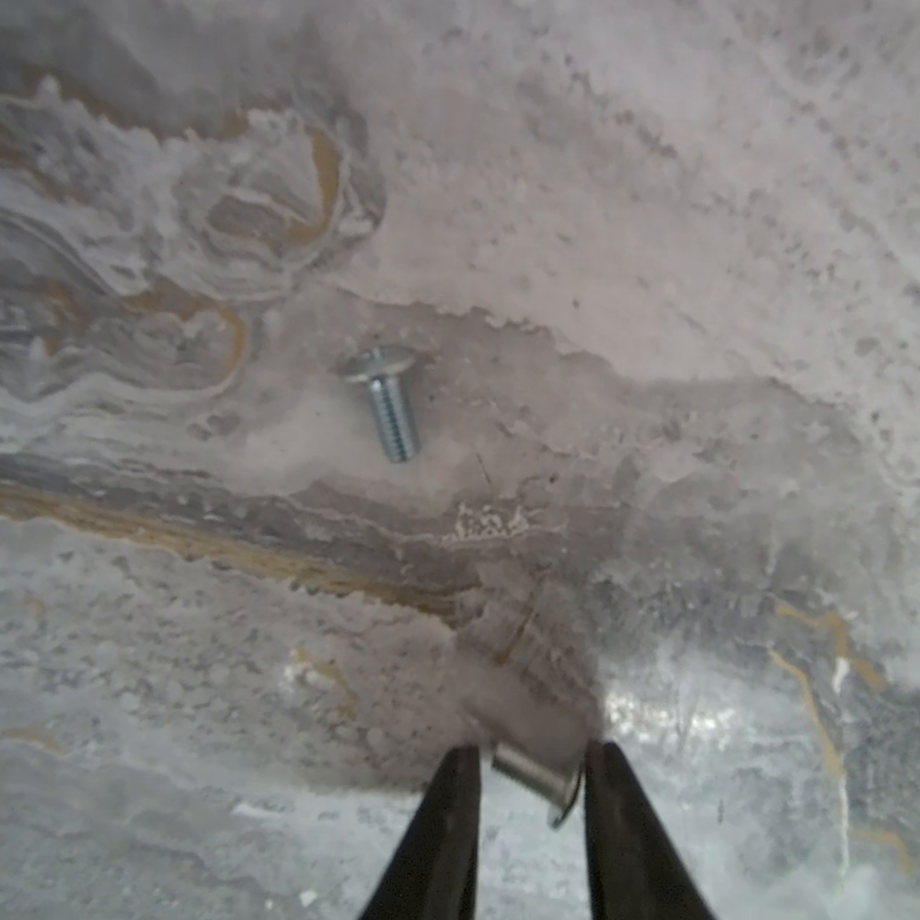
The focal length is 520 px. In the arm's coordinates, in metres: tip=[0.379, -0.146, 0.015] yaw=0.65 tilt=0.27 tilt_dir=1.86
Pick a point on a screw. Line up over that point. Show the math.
Screw: pixel (379, 366)
Where the gripper would land: (532, 755)
Gap right in the image ≈ -0.023 m
Gap up in the image ≈ 0.068 m
Image right, in the arm's axes = (cos(yaw), sin(yaw)) = (cos(0.65), sin(0.65)) = (0.796, 0.605)
Image up, in the arm's axes = (-sin(yaw), cos(yaw)) = (-0.605, 0.796)
Move = gap right · image right + gap up · image up = -0.023 · (0.796, 0.605) + 0.068 · (-0.605, 0.796) = (-0.059, 0.040) m
Target = tip + move = (0.379, -0.146) + (-0.059, 0.040) = (0.320, -0.106) m
Length of the move = √((-0.059)² + 0.040²) = 0.071 m
Already lined up (within 0.02 m)? 0.071 ≥ 0.02, so no
